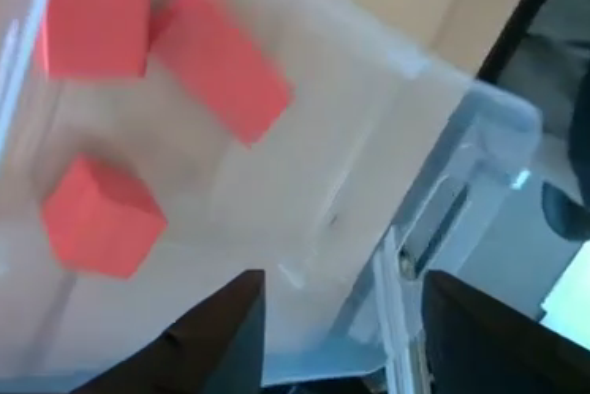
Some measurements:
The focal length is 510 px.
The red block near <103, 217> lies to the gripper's left.
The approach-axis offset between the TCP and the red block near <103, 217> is 6.7 centimeters.
